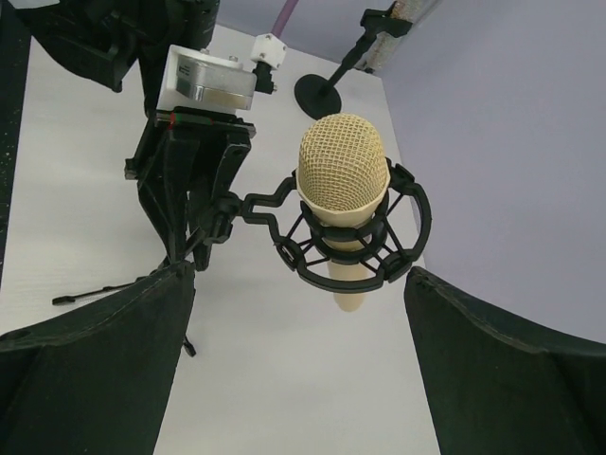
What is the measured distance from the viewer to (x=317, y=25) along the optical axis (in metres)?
0.811

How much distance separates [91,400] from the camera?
0.259 feet

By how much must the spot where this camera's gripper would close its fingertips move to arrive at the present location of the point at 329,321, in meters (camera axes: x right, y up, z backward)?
(0.045, -0.139, -0.467)

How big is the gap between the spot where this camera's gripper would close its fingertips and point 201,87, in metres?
0.142

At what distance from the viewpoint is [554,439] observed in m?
0.064

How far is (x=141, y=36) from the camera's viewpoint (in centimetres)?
28.4

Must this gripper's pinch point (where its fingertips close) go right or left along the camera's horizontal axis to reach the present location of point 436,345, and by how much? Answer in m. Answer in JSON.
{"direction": "right", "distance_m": 0.043}

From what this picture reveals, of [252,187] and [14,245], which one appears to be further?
[252,187]

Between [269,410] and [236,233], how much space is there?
0.263m

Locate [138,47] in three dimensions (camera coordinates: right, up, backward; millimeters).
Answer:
(-135, 146, -300)

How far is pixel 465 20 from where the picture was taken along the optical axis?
71.9 cm

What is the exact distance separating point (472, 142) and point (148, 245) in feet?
1.946

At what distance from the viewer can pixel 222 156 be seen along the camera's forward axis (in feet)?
0.936

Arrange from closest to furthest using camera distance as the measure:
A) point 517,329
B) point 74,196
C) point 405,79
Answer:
point 517,329
point 74,196
point 405,79

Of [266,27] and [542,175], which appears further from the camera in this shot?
[266,27]

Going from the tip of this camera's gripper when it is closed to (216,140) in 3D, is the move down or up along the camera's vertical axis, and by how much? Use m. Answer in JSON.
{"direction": "up", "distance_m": 0.085}

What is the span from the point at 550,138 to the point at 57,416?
2.261 feet

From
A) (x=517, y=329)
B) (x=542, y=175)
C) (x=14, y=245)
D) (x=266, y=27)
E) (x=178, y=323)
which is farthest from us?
(x=266, y=27)

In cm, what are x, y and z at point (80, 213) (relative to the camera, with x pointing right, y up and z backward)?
(-29.4, 1.8, -48.4)

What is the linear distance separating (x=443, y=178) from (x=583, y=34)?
30.7 cm

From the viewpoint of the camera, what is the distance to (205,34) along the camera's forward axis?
28.1cm

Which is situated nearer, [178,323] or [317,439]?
[178,323]

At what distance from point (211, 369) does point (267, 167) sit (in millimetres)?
342

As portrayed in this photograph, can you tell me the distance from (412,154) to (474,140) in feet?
0.510

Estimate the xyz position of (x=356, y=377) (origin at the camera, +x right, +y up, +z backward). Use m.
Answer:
(0.085, -0.247, -0.605)

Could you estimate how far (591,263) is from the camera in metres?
0.522

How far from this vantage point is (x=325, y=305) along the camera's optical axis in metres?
0.621
